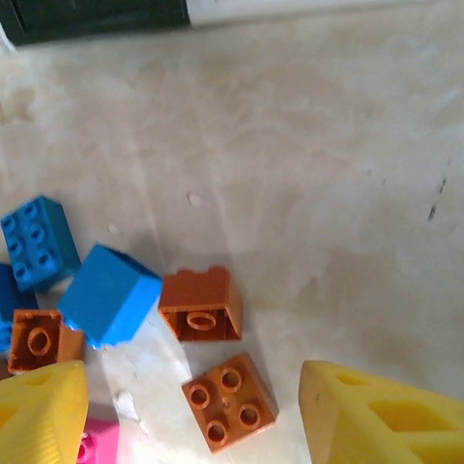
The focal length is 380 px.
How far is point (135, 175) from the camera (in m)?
0.226
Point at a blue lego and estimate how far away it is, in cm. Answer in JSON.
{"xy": [112, 292], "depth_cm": 17.9}
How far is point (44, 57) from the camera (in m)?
0.270
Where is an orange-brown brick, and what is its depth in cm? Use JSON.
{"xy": [233, 406], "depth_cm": 16.3}
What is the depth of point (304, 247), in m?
0.187
